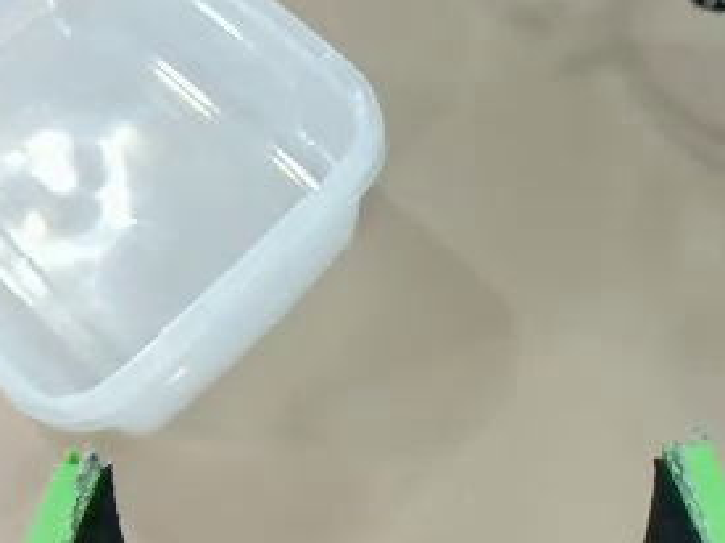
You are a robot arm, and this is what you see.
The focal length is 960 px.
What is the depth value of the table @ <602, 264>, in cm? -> The table @ <602, 264> sits 50.2cm from the camera.
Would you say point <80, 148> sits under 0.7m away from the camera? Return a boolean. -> True
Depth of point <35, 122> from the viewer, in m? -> Relative to the camera, point <35, 122> sits at a depth of 0.551m.
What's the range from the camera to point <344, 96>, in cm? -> Seen from the camera, point <344, 96> lies at a depth of 42.0cm.
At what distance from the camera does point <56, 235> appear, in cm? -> Along the camera's viewing axis, point <56, 235> is 52.1cm out.
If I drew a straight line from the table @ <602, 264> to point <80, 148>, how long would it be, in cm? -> Measured in 3D, the distance from the table @ <602, 264> to point <80, 148> is 30.4cm.
